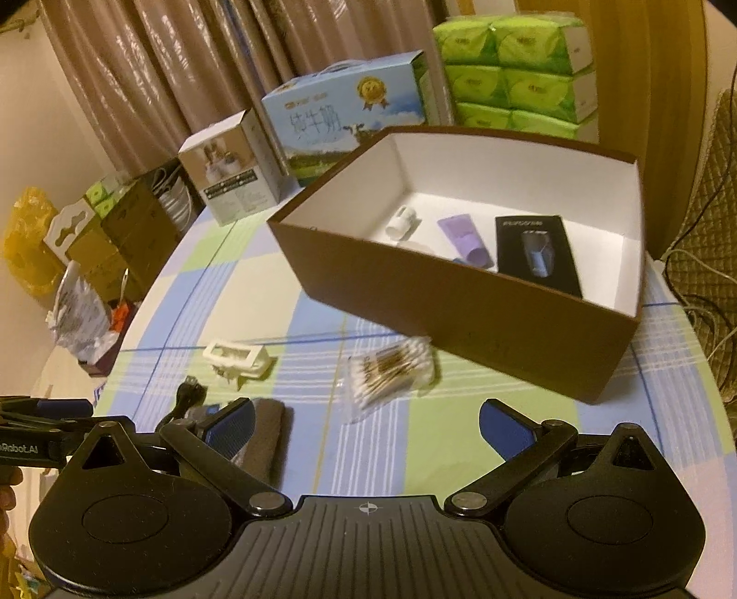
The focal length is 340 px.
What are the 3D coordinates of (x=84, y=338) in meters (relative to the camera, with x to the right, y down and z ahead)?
(-0.993, 0.069, 0.908)

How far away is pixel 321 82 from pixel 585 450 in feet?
1.877

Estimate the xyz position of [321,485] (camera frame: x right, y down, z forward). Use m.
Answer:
(-0.039, 0.141, 0.268)

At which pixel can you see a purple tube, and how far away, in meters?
[463,240], 0.373 meters

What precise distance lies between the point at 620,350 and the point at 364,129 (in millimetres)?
495

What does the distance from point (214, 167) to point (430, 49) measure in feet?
3.528

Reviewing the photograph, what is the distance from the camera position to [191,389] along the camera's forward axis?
1.164 ft

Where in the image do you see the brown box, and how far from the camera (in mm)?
[465,300], 244 mm

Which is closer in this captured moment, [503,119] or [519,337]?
[519,337]

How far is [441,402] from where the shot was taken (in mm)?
291

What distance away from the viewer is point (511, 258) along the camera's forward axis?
0.309 m

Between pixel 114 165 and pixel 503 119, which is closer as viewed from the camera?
pixel 503 119

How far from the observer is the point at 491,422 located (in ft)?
0.383

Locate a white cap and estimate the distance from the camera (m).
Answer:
(402, 221), 0.431 m

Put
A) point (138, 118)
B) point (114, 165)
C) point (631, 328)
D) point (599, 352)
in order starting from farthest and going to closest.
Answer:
point (114, 165), point (138, 118), point (599, 352), point (631, 328)

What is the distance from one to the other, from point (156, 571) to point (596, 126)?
0.674 metres

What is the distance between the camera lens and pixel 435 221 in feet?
1.480

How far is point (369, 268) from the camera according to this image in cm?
29.0

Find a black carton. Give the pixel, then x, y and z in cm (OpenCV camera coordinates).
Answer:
[534,257], at (16.1, -5.9, 30.1)

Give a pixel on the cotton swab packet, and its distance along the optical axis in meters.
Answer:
[392, 366], 0.299 meters

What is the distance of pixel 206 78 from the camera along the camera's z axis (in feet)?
3.705

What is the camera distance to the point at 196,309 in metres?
0.484
